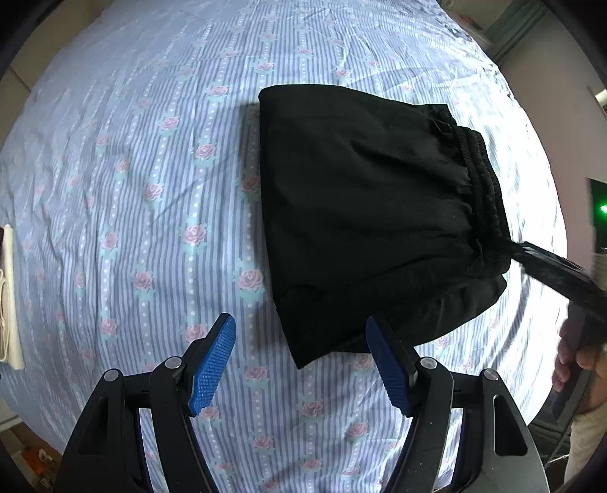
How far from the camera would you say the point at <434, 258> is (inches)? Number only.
7.8
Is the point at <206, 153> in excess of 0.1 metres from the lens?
Yes
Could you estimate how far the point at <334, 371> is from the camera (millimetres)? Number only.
199
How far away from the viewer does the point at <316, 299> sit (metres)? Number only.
0.188
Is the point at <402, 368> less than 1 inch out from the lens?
No
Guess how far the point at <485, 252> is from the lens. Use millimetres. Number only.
197
